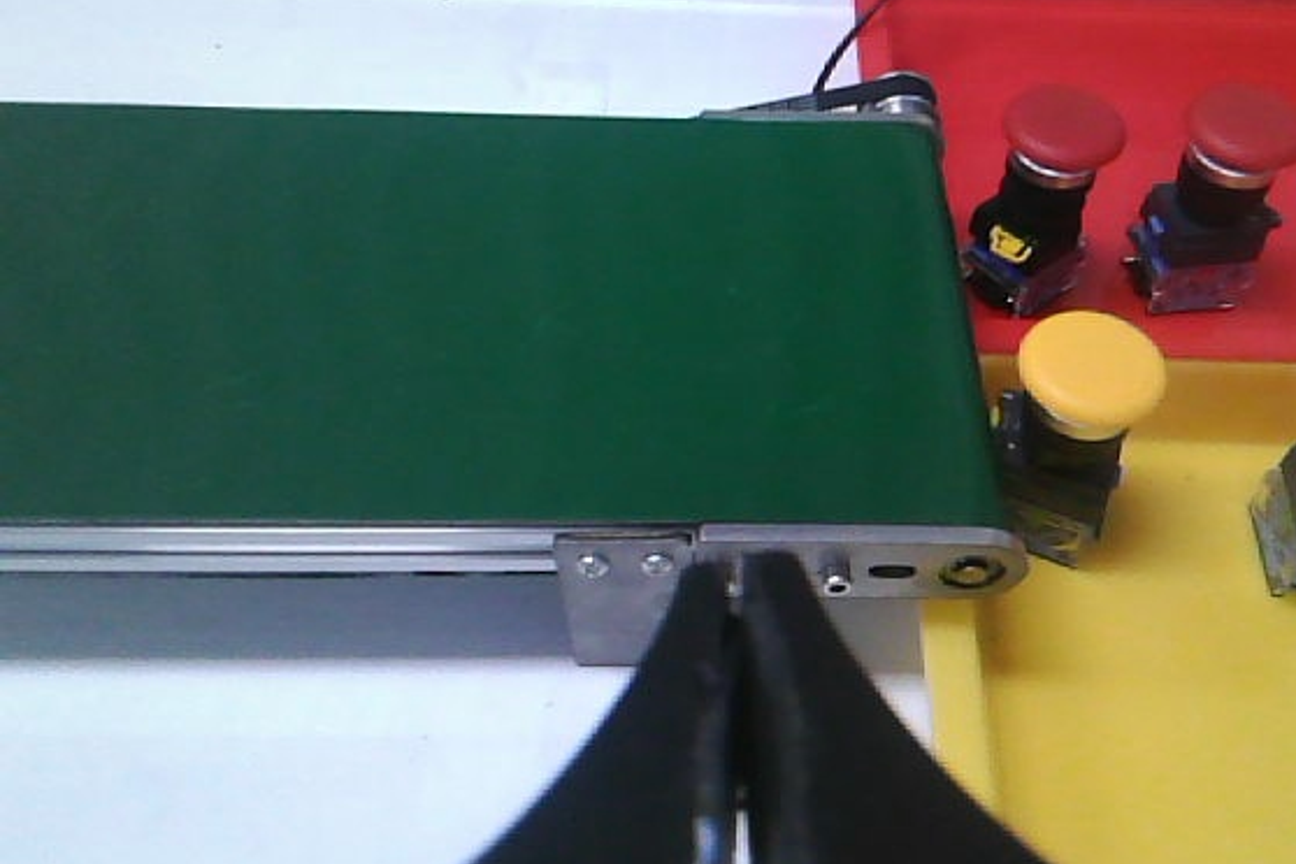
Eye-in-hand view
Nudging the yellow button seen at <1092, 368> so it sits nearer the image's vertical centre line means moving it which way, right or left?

Left.

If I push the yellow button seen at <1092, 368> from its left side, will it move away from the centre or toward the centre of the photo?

Away from the centre.

